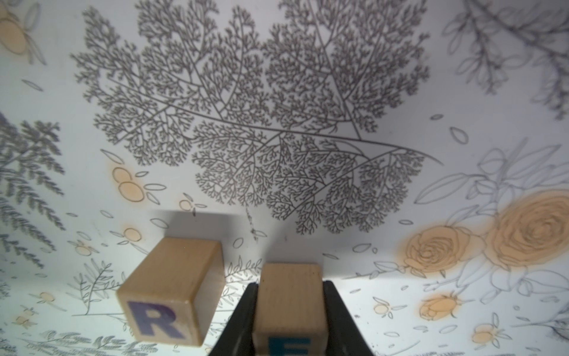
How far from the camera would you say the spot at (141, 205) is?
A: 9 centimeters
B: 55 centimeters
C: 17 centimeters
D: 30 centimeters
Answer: A
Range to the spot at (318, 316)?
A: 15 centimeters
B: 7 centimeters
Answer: B
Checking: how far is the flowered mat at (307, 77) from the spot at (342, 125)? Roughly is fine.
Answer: 2 centimeters
